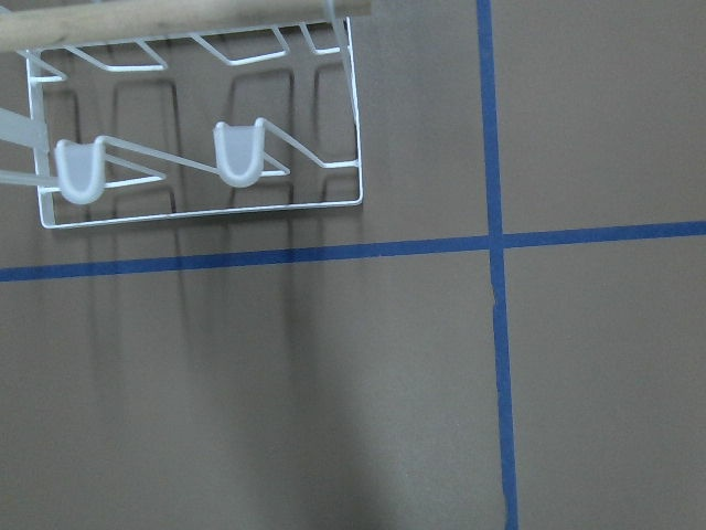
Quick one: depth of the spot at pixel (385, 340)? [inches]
I'd say 14.4 inches.
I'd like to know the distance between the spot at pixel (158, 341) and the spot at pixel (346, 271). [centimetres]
~14.7 centimetres
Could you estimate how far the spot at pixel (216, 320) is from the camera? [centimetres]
I'd estimate 37.0 centimetres.
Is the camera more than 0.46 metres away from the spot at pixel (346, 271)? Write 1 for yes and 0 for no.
0
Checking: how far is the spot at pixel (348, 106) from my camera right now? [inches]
Somewhere near 14.2 inches.
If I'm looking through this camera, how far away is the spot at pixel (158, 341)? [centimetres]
The spot at pixel (158, 341) sits about 37.2 centimetres away.
